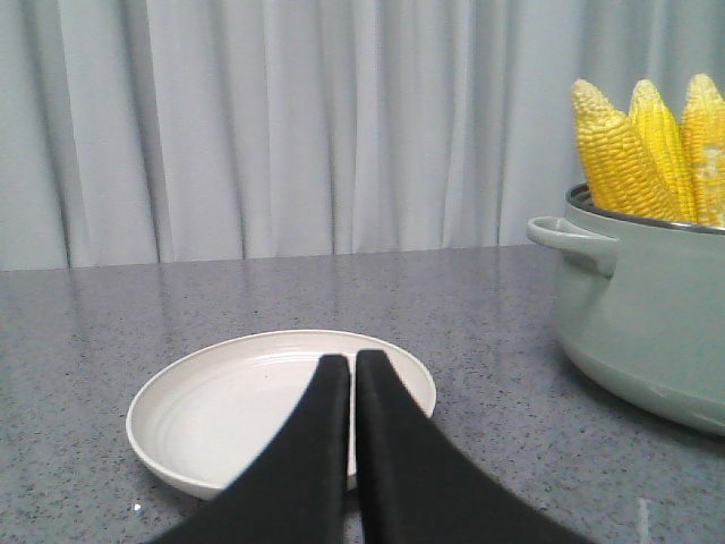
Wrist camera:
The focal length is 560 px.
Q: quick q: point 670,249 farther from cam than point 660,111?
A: no
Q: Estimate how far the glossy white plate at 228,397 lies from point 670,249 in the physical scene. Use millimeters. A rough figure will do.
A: 299 millimeters
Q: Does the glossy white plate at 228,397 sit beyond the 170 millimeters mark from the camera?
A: yes
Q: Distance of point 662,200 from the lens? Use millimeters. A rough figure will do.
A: 371 millimeters
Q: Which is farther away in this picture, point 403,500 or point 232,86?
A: point 232,86
